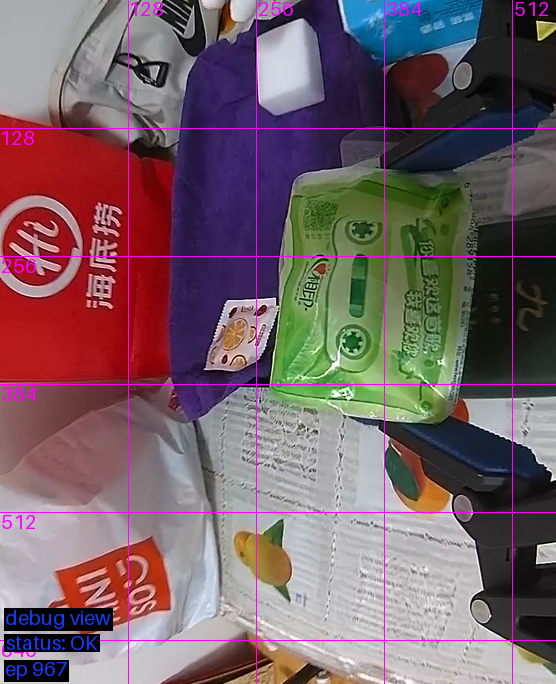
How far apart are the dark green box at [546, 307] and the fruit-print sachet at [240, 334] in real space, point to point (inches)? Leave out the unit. 8.7
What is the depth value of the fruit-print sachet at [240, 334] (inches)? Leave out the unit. 11.9
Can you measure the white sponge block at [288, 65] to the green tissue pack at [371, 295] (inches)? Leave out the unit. 10.1
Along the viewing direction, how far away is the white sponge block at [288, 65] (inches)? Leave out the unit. 9.8
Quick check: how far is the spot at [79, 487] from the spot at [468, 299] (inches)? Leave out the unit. 10.5
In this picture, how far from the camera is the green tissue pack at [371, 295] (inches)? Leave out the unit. 3.9
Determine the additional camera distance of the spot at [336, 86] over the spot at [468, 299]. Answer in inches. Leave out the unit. 6.5
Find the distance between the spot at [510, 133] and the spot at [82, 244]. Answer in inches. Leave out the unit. 12.8
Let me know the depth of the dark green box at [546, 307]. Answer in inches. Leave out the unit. 5.1
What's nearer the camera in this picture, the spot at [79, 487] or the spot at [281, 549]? spot at [79, 487]
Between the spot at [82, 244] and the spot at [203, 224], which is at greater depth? spot at [203, 224]
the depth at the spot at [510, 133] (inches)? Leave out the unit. 2.6
